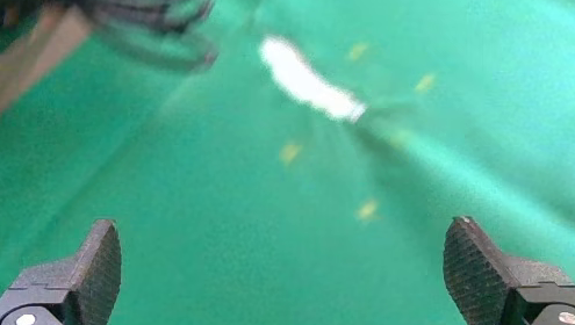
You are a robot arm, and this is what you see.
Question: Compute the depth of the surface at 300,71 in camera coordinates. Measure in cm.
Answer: 40.8

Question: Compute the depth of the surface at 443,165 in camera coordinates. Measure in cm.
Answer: 40.0

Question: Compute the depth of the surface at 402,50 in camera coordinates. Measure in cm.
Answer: 45.3

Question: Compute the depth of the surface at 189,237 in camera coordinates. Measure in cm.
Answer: 31.1

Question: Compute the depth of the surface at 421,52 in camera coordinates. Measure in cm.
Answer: 45.9

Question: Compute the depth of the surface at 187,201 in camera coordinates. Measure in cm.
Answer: 32.3

